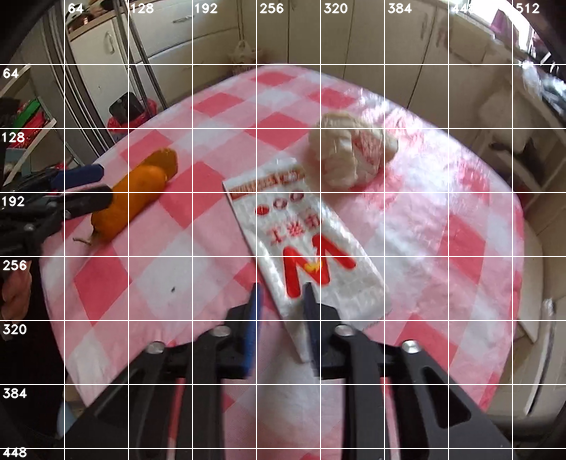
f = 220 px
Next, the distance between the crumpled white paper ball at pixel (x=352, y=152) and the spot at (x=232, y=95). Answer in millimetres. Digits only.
206
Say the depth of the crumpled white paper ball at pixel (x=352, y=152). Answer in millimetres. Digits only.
148
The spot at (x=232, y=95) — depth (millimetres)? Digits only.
249
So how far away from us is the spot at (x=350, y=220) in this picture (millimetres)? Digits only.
155
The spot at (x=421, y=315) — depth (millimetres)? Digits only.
119
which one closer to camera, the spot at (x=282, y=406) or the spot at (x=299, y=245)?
spot at (x=282, y=406)
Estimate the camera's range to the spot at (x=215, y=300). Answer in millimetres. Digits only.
126
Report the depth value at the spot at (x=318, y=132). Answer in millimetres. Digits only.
165
